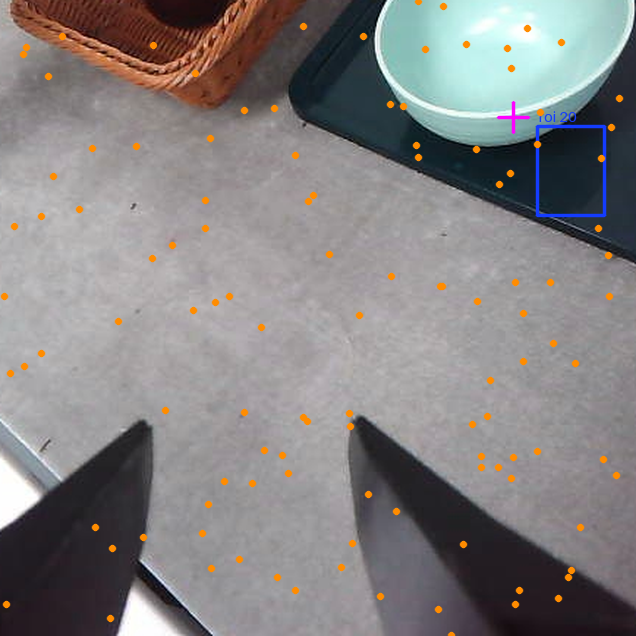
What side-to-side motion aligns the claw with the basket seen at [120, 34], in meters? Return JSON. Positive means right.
{"right_m": -0.096}
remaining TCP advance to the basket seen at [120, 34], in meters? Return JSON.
{"value_m": 0.432}
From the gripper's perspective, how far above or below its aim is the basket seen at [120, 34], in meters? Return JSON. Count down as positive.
{"down_m": -0.066}
